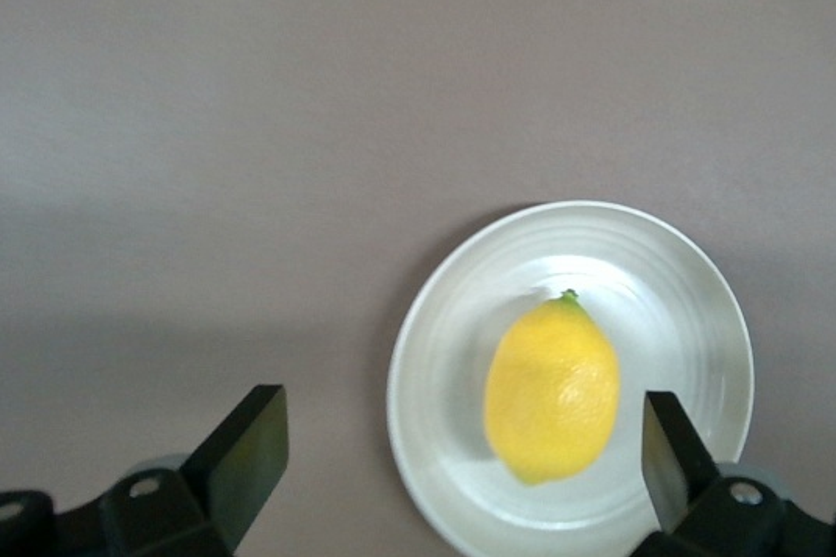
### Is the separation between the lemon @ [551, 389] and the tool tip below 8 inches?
Yes

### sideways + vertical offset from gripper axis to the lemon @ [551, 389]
1.2 inches right and 1.3 inches down

